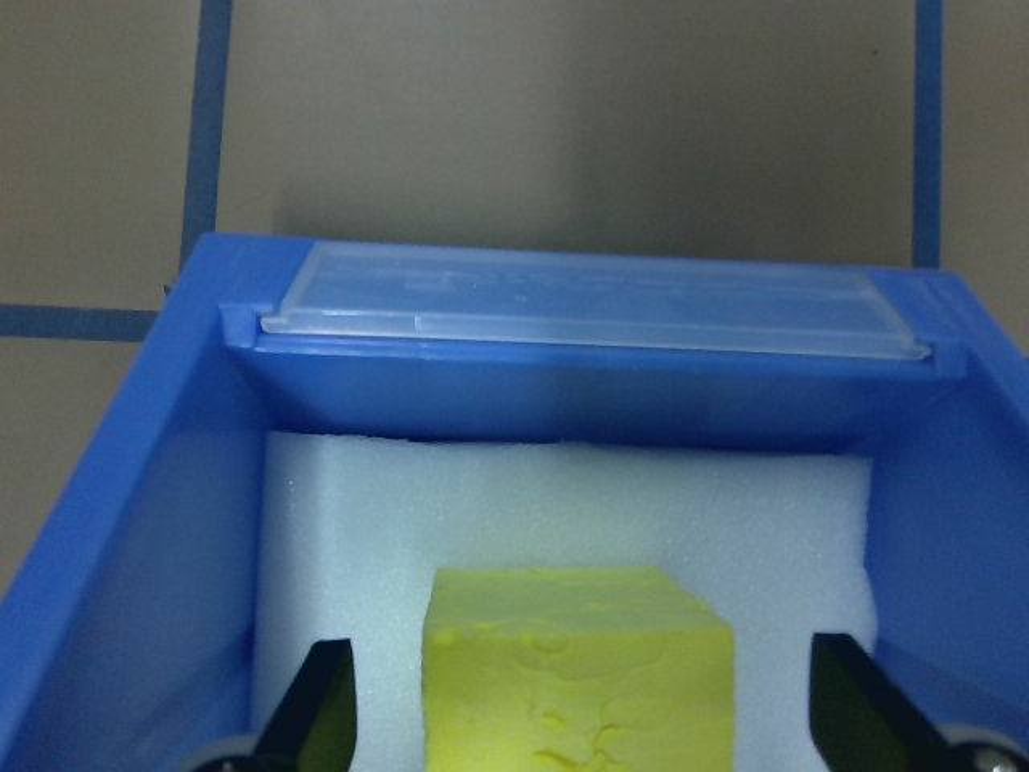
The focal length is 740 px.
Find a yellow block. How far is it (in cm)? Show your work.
Pixel: (558, 668)
Endpoints: (423, 669), (732, 669)
Apparent span = 732 - 423 = 309 px
Actual span ≈ 6.3 cm
Distance from the camera = focal length · actual span / apparent span = 740 · 6.3 / 309 = 15.1 cm
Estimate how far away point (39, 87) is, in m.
0.237
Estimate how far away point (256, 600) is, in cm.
20.4
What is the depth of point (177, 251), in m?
0.237
